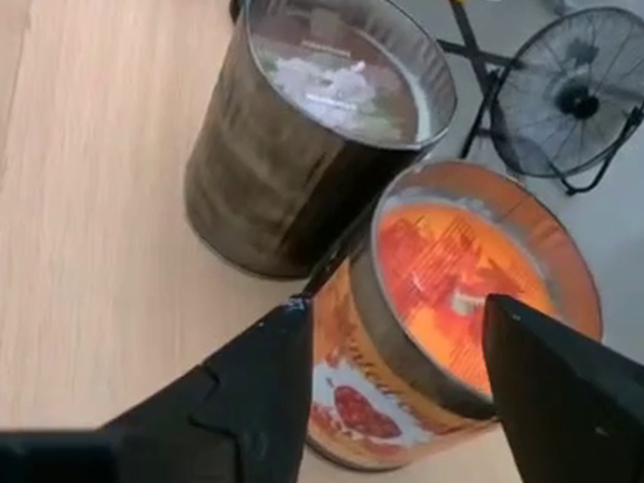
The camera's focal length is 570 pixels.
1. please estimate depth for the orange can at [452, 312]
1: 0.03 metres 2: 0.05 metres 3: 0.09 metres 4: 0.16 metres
4: 0.16 metres
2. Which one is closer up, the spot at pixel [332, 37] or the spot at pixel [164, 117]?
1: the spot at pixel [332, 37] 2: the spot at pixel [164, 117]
1: the spot at pixel [332, 37]
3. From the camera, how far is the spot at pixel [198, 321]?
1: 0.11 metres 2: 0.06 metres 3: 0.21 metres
3: 0.21 metres
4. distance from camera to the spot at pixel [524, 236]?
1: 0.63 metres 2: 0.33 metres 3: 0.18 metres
3: 0.18 metres
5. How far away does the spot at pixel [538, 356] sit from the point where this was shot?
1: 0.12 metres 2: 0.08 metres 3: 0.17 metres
2: 0.08 metres
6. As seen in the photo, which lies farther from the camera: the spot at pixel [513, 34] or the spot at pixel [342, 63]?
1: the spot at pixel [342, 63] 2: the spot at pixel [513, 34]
2: the spot at pixel [513, 34]
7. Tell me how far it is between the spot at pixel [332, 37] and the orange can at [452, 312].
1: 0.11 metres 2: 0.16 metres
1: 0.11 metres
